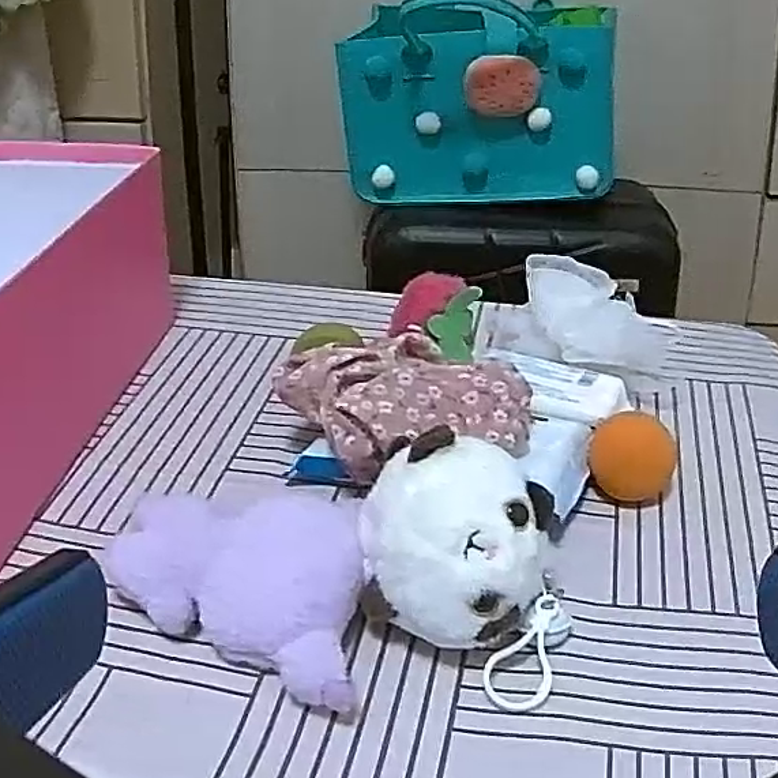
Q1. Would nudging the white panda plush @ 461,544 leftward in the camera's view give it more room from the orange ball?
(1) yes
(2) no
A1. 1

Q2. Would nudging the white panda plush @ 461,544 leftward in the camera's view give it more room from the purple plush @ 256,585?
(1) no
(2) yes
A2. 1

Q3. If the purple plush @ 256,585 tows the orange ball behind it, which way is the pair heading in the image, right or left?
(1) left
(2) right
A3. 1

